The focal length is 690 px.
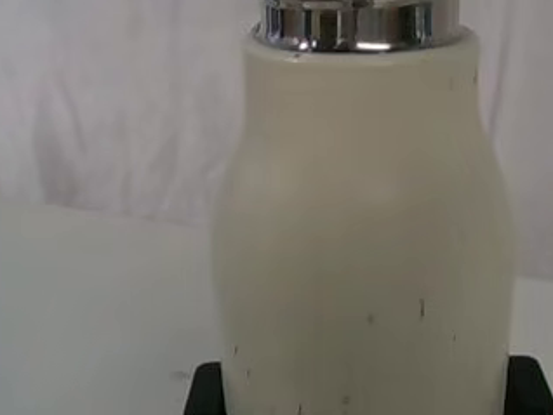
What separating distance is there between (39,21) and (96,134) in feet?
0.369

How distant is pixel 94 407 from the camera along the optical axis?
1.190ft

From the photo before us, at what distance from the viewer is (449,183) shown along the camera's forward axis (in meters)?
0.120

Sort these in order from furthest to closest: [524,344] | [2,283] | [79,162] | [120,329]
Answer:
[79,162] → [2,283] → [120,329] → [524,344]

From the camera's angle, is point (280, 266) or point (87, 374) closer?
point (280, 266)

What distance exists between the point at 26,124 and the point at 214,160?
0.689 feet

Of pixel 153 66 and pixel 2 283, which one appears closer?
pixel 2 283

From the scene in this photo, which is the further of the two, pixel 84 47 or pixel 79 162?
pixel 79 162

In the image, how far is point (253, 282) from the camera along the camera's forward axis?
0.430 ft

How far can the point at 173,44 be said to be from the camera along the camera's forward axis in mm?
566

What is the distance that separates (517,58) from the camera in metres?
0.439

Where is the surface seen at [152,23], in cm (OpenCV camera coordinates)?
(-10.2, -15.3, 56.8)

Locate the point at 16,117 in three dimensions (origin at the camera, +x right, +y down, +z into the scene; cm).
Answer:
(-25.0, -8.9, 68.2)

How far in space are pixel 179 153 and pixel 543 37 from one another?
0.320 meters

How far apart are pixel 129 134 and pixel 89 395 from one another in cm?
30.2

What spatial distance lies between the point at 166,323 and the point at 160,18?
0.263m

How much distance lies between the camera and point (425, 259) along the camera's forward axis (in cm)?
12.1

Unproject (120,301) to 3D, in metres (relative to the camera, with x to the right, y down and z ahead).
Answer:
(-0.100, 0.060, 0.463)

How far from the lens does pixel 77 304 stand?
0.463m

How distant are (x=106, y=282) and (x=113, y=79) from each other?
0.205 m

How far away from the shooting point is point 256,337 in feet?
0.446

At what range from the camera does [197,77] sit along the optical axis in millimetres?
568

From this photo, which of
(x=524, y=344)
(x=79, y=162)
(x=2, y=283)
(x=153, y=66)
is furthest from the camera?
(x=79, y=162)
